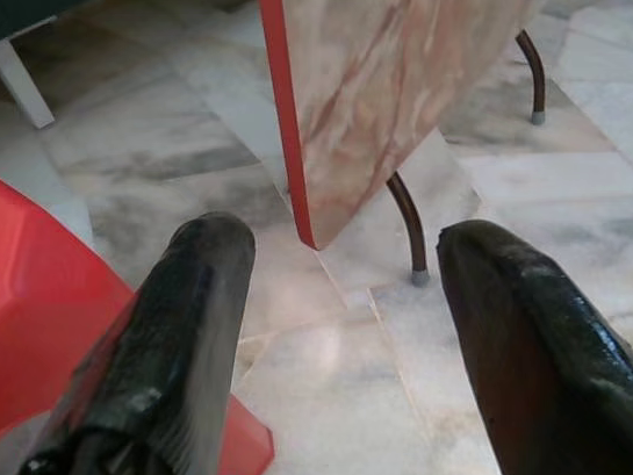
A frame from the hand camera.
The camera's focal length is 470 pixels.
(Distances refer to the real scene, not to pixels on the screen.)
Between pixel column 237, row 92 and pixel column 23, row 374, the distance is 85.2 cm.
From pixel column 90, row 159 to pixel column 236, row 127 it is 27.4 cm.
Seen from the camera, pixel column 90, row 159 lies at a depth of 87.2 cm.
